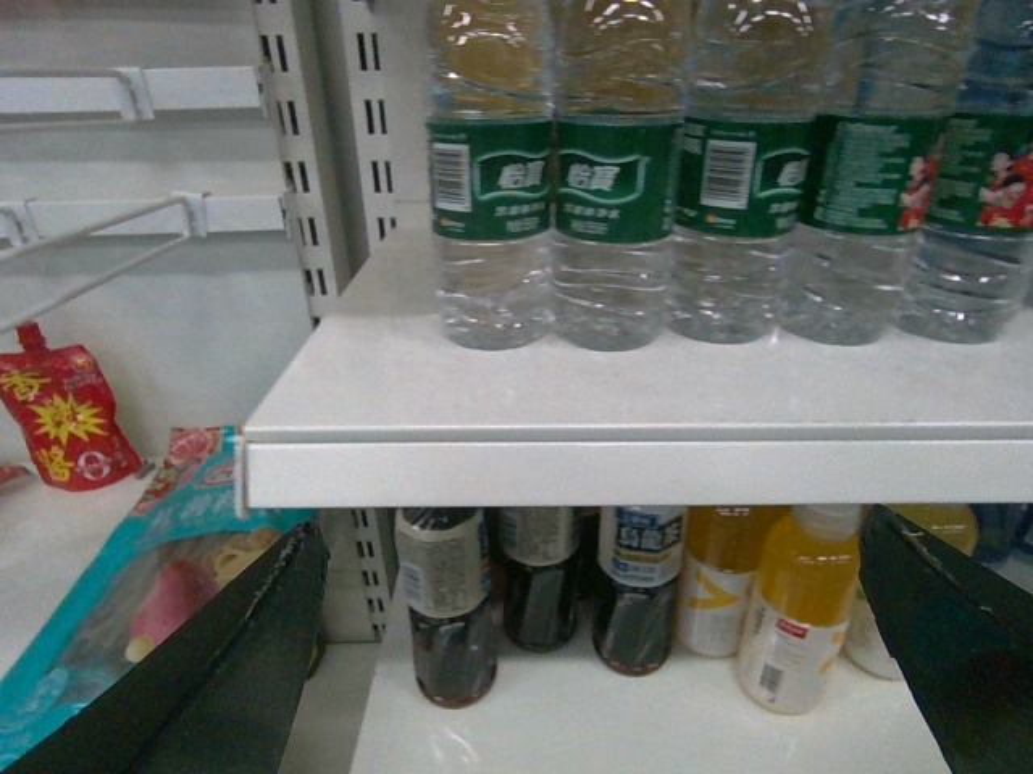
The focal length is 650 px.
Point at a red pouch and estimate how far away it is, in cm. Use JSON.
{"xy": [55, 391], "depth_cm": 60.4}
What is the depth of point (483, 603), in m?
0.462
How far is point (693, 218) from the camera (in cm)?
33.6
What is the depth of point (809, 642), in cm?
44.0
